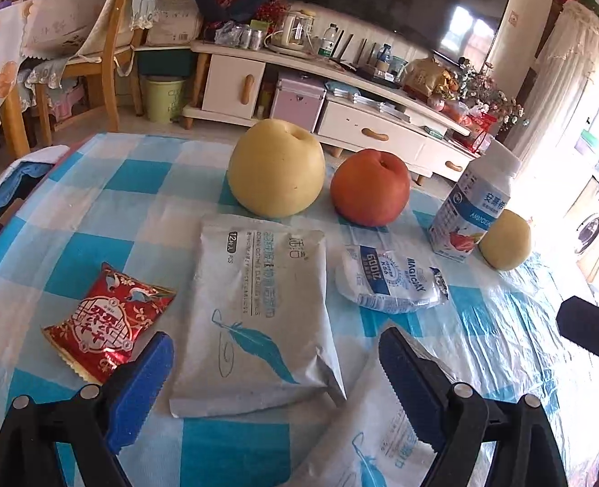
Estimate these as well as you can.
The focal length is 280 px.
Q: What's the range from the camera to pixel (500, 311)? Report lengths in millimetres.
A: 249
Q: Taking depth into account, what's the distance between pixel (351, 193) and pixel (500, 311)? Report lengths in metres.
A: 0.22
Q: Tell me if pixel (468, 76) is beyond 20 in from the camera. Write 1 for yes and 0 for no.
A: 1
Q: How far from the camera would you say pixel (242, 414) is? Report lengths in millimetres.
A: 124
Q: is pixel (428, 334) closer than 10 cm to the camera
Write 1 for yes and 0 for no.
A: 0
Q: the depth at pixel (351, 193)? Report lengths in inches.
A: 10
